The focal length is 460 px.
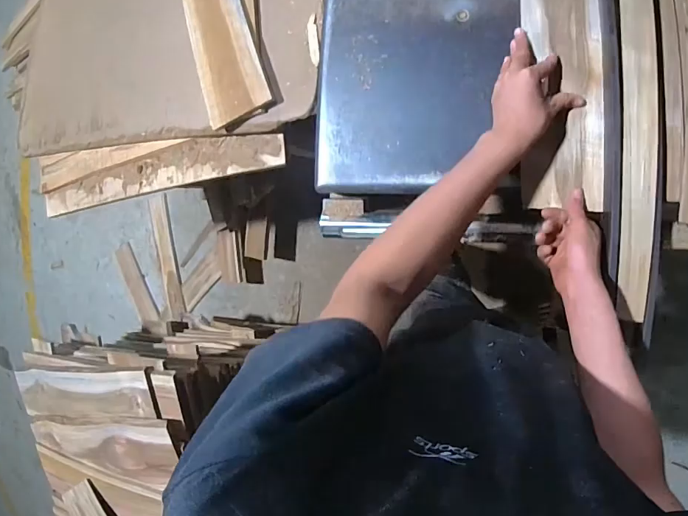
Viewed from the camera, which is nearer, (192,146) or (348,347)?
(348,347)

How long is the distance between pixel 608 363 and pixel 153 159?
2.562 ft

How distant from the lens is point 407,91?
59.5cm

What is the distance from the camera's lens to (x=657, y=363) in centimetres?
123.4

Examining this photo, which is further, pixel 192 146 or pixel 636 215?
pixel 192 146

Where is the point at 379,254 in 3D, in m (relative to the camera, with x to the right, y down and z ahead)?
(0.032, -0.003, 0.416)

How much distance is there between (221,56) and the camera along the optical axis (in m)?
0.652

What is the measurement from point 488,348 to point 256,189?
1.023 m

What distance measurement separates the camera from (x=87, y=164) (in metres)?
0.790

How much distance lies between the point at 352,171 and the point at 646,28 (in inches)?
17.88

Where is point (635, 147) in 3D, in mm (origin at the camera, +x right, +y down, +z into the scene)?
(364, -142, 476)

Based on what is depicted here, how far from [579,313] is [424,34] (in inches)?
16.94

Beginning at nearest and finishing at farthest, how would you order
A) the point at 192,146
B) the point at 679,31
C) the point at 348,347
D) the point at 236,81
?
the point at 348,347, the point at 679,31, the point at 236,81, the point at 192,146

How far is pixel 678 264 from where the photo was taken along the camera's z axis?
1.202m

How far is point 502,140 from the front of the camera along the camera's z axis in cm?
47.2

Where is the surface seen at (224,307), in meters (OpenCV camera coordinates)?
(-0.429, 0.175, 1.572)

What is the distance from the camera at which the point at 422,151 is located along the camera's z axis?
0.601m

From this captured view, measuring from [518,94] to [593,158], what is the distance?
0.150 meters

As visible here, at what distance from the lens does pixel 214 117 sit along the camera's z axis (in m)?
0.662

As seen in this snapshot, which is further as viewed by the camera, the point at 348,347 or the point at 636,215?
the point at 636,215

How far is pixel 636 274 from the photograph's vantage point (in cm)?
48.9

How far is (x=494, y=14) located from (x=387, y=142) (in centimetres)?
24.2

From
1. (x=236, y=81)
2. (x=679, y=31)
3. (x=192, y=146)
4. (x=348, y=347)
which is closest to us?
(x=348, y=347)
